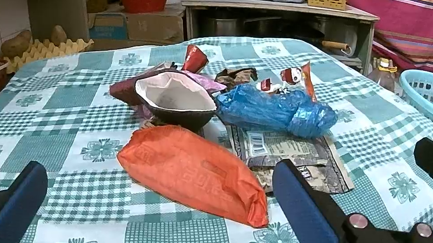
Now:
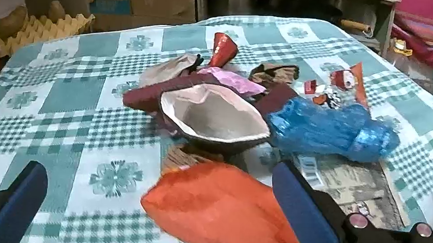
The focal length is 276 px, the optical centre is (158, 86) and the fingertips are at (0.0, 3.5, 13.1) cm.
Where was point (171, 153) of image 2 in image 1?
[144, 126]
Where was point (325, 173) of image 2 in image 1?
[271, 145]
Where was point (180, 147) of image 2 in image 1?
[150, 121]
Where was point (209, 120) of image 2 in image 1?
[175, 105]
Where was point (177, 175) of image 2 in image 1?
[144, 135]
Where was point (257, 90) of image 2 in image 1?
[218, 88]
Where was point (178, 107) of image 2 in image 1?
[149, 93]
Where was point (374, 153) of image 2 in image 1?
[313, 127]
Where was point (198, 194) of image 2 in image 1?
[160, 151]
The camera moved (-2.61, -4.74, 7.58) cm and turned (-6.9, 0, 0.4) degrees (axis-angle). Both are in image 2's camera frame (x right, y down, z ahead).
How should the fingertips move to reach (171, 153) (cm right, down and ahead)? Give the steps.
Same point in image 1: (144, 126)
Lens distortion: small
With the camera's turn undone = (144, 126) rotated by (6.9, 0, -0.4) degrees = (144, 93)
Disparity in y = 93 − 153 = -60 px
Pixels from centre = 93 − 86 = 7 px
Depth = (focal length × move down − pixels from centre × move ahead) / disparity = (276 × (-4.74) − 7 × 7.58) / (-60) = (-1308.24 − 53.06) / (-60) = -1361.3 / (-60) = 22.7 cm
Right of the camera ≈ 1.2 cm
Down from the camera ≈ 5.6 cm
From the fingertips = (right, down, depth) − fingertips = (1.2, 5.6, 22.7) − (0.0, 3.5, 13.1) = (1.2, 2.1, 9.6) cm
If I closed now, would that point be between the fingertips? no
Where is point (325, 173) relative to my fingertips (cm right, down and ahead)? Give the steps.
Same point in image 1: (271, 145)
Lens distortion: too large to triangulate
Estimated depth ≈ 20.1 cm
Right of the camera ≈ 14.7 cm
Down from the camera ≈ 7.7 cm
From the fingertips = (right, down, depth) − fingertips = (14.7, 7.7, 20.1) − (0.0, 3.5, 13.1) = (14.7, 4.2, 7.0) cm
If I closed now, would that point be between the fingertips? no
